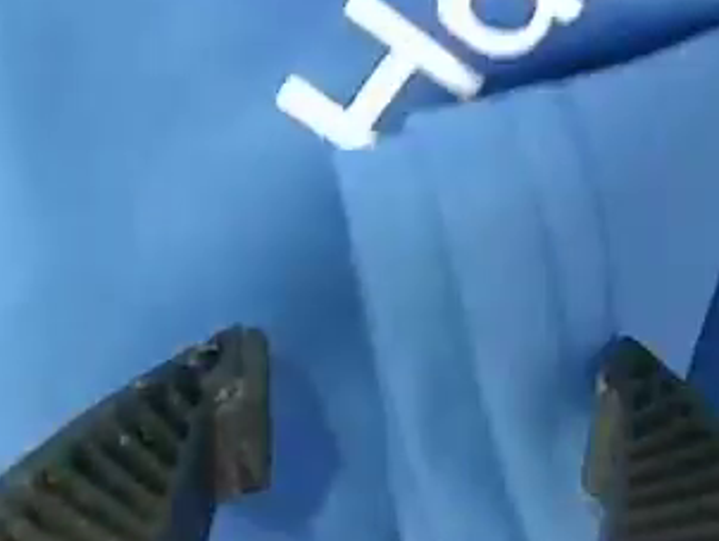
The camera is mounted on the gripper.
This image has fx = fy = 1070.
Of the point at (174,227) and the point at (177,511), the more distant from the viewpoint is the point at (174,227).
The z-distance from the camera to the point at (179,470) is 10.9 cm.
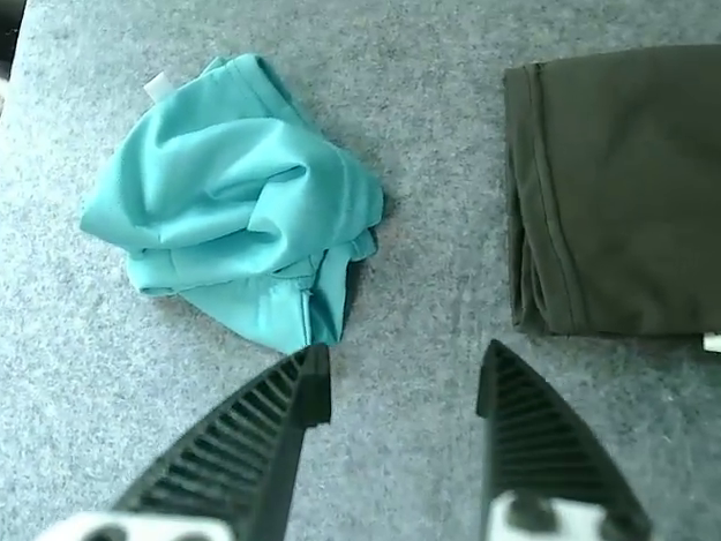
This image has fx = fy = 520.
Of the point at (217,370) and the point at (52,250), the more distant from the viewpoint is the point at (52,250).
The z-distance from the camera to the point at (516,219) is 28.5 cm.
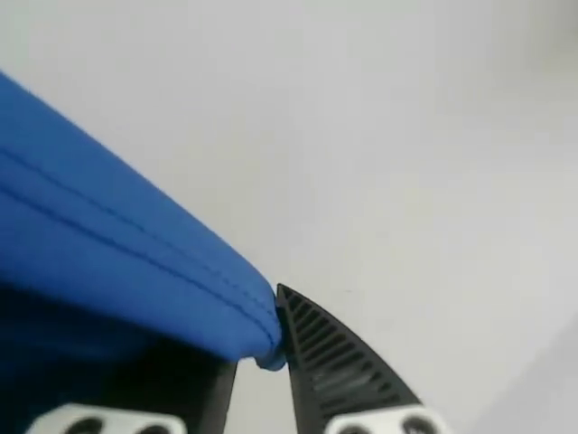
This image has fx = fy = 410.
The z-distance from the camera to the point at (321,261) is 57.1 cm.
